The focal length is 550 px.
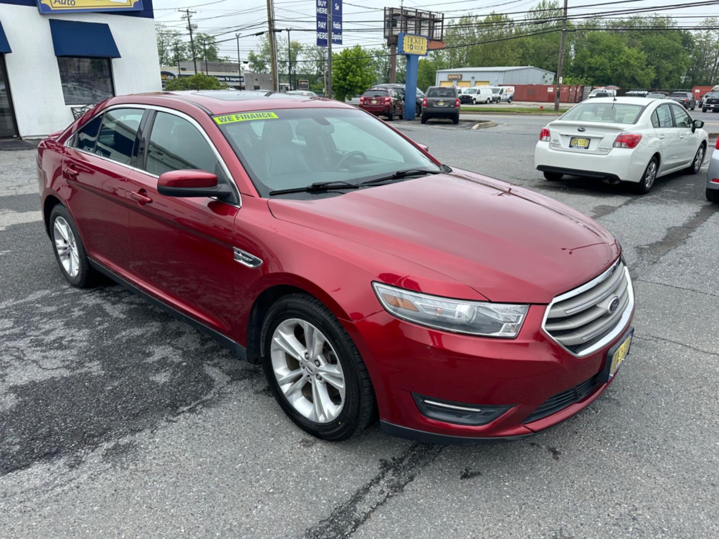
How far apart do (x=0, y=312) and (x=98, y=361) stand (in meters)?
1.36

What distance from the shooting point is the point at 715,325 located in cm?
411

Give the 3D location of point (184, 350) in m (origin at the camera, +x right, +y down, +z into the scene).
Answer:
(-1.17, 0.55, 3.69)

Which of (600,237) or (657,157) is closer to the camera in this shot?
(600,237)

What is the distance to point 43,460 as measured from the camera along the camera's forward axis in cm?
261

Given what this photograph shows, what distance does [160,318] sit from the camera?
419 cm

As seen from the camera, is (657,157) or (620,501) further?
(657,157)

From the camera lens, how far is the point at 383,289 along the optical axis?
2.28m

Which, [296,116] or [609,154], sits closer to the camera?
[296,116]

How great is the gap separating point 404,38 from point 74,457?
27.7m

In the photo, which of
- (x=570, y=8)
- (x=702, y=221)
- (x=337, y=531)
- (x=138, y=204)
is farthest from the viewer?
(x=570, y=8)

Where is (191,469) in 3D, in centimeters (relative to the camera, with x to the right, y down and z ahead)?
(-78, 94, 256)

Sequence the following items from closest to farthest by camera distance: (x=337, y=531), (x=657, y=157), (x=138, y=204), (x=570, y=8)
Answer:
(x=337, y=531) → (x=138, y=204) → (x=657, y=157) → (x=570, y=8)

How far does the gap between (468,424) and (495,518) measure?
15.6 inches

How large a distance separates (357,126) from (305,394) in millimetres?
1981

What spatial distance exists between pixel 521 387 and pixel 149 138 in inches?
110

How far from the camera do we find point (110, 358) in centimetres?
358

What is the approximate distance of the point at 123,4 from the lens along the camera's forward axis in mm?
17469

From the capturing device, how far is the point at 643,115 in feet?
28.8

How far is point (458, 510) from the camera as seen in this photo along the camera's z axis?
2.32 m

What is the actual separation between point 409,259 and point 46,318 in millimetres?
3201

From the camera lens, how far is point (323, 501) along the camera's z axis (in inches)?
93.4

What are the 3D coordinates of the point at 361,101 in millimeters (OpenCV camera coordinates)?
(112, -8386, 27344)
